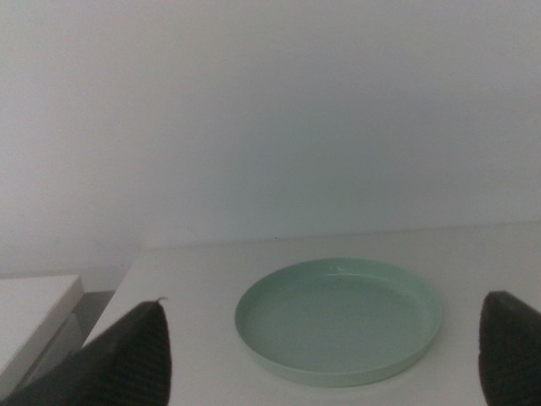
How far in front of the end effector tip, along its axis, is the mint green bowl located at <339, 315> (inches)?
12.0 in

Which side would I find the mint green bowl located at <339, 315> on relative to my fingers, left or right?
right

